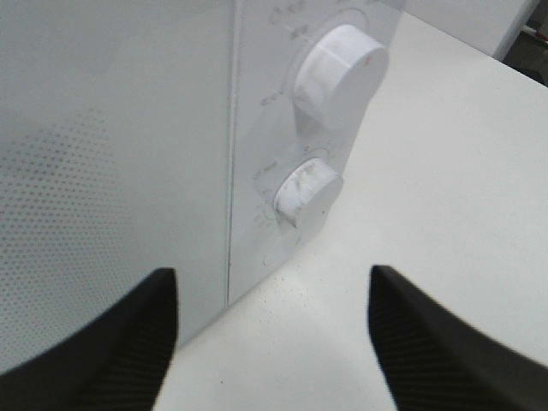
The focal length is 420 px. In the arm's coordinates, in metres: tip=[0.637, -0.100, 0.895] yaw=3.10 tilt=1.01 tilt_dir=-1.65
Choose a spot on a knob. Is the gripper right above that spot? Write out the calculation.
Knob: at (341, 73)
Where the gripper would land: (250, 409)
Gap right in the image ~ 0.026 m
Gap up in the image ~ 0.089 m
Image right, in the arm's axes = (cos(yaw), sin(yaw)) = (cos(3.10), sin(3.10)) = (-0.999, 0.042)
Image up, in the arm's axes = (-sin(yaw), cos(yaw)) = (-0.042, -0.999)
Move = gap right * image right + gap up * image up = 0.026 * (-0.999, 0.042) + 0.089 * (-0.042, -0.999) = (-0.030, -0.088) m
New position = tip + move = (0.637, -0.100) + (-0.030, -0.088) = (0.607, -0.188) m
Length of the move = sqrt((-0.030)**2 + (-0.088)**2) = 0.093 m
Lined up (within 0.02 m)? 0.093 >= 0.02, so no
